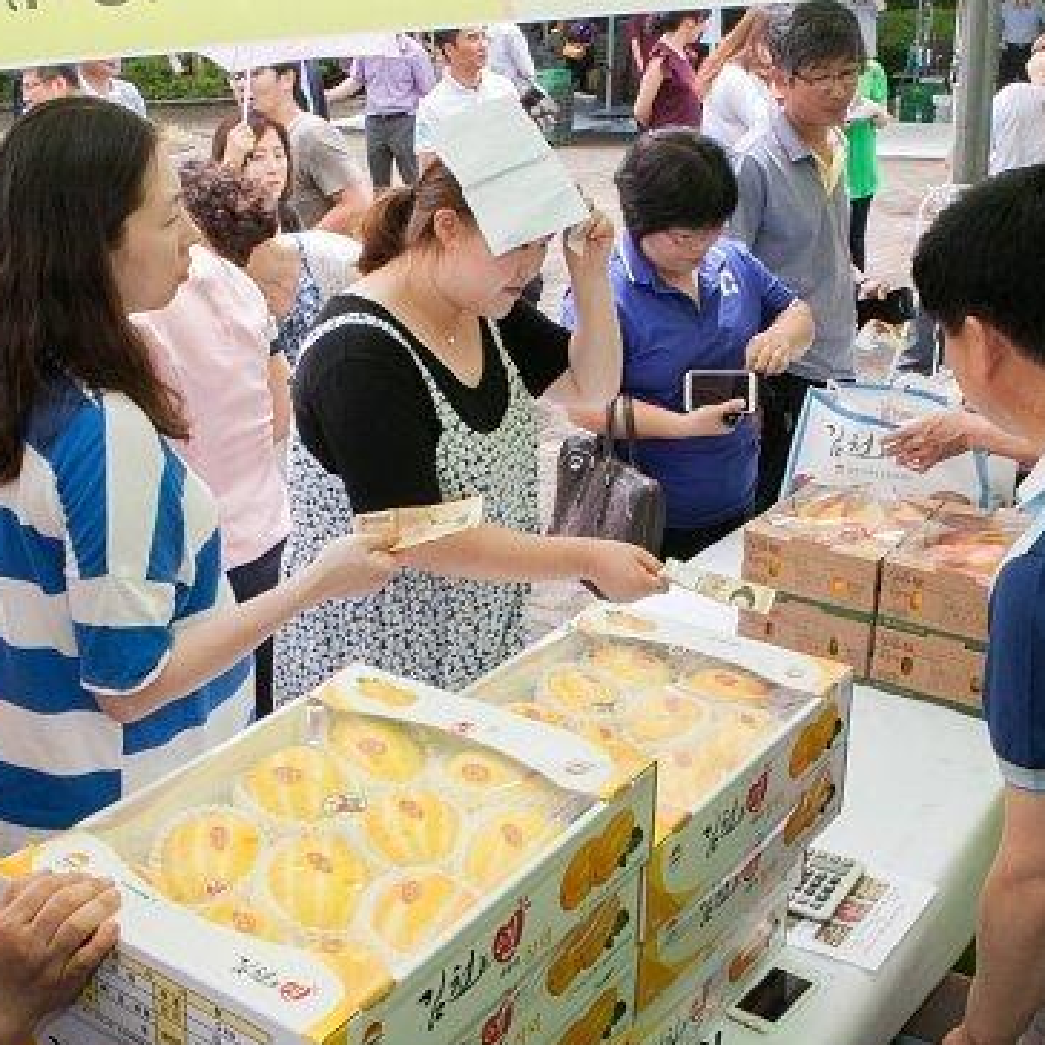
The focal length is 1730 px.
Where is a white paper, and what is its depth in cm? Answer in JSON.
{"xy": [509, 173], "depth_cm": 203.1}
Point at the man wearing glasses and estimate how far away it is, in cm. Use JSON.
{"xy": [805, 213], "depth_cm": 339.9}
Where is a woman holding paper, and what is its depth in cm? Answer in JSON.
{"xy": [96, 489], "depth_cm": 175.4}
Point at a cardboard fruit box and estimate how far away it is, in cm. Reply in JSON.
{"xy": [345, 911], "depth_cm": 124.5}
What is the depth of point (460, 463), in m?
2.134
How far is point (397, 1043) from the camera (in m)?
1.140
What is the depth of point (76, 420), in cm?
175.9
